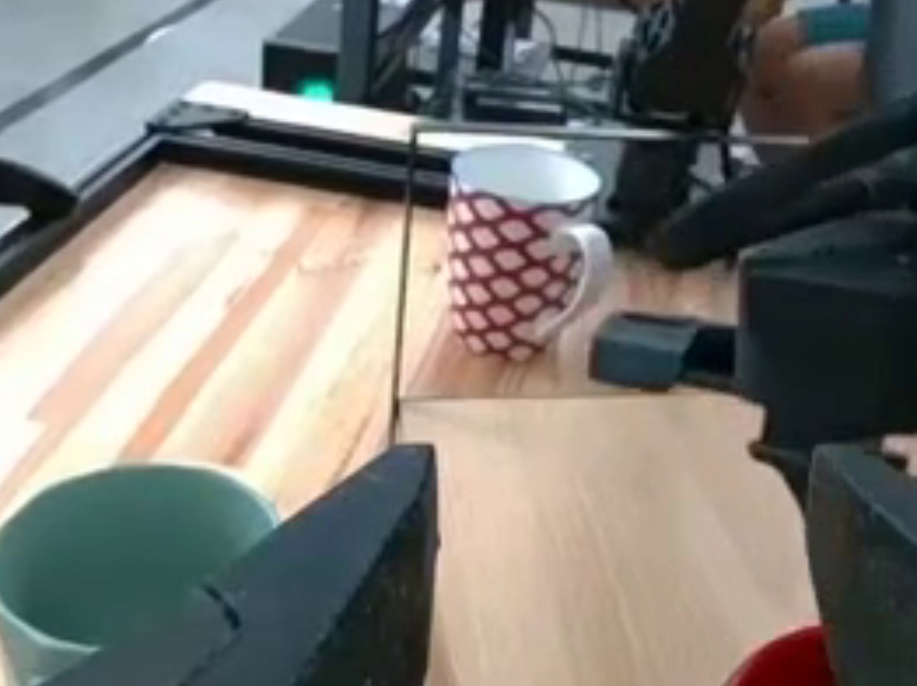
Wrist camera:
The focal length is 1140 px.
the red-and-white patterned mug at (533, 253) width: 90 mm
